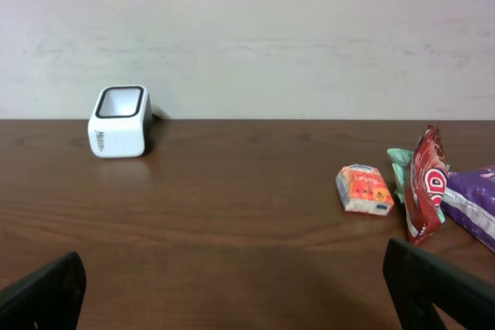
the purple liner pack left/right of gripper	Right.
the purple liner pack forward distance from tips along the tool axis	193 millimetres.
